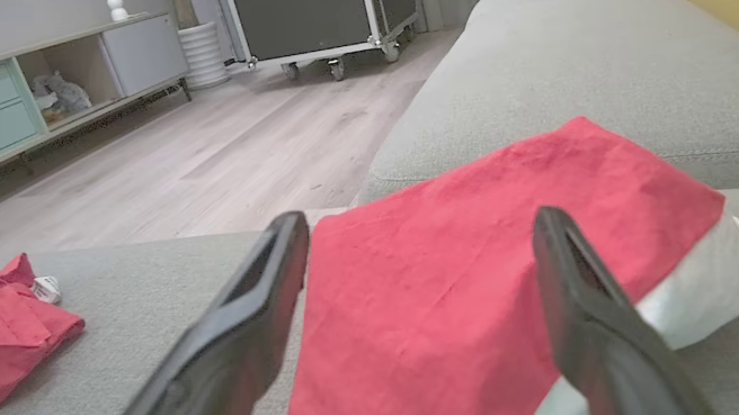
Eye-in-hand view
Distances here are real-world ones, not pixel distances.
Query: how far apart the point at (278, 75) and the point at (432, 59)
Roughly is fine.
Result: 95 centimeters
Query: What is the Euclidean distance between the point at (106, 167) and the point at (586, 355)? Roughly is fine.
Result: 245 centimeters
Query: Give me the range from the camera to the point at (278, 75). Roughly is fine.
Result: 319 centimeters
Query: The point at (106, 167) and the point at (586, 355): which of them is farther from the lens?
Result: the point at (106, 167)
Query: Who's closer to the camera, the point at (270, 282) or the point at (432, 59)?
Result: the point at (270, 282)
Query: I want to know how far the point at (110, 101) is from the camera. Roughly is fine.
Result: 267 centimeters
Query: Camera distance of the point at (151, 127)? Roughly is fine.
Result: 270 centimeters
